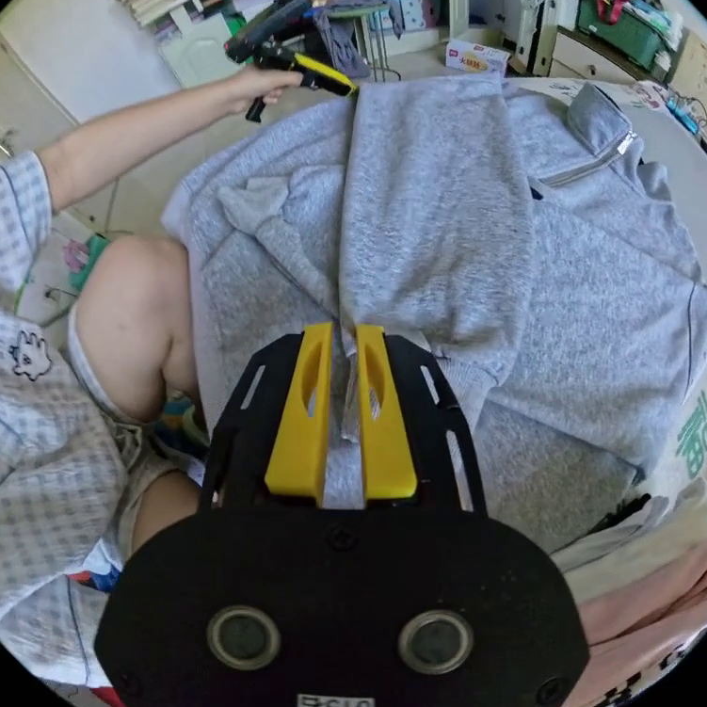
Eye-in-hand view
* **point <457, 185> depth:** 0.337m
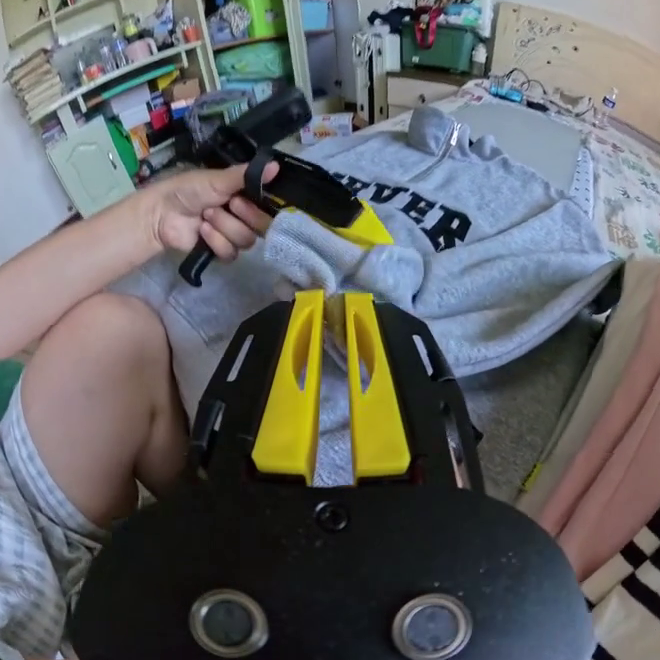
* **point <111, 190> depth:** 2.029m
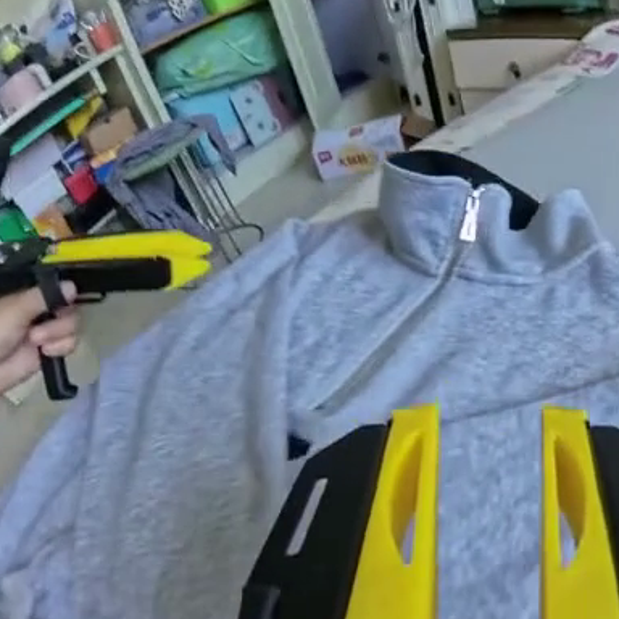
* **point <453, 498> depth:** 0.340m
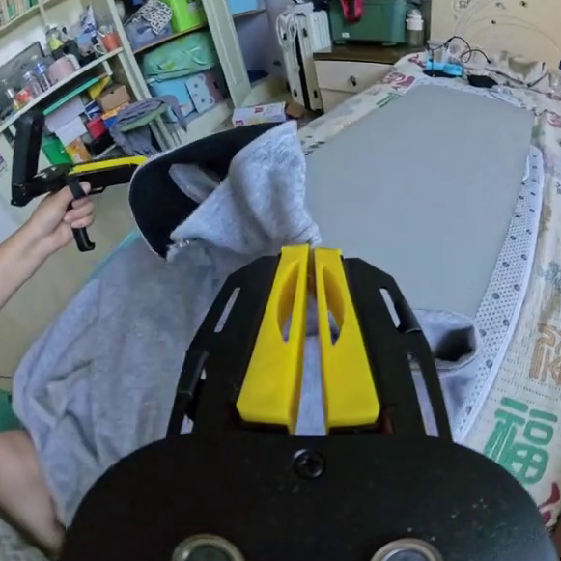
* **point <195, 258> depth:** 0.641m
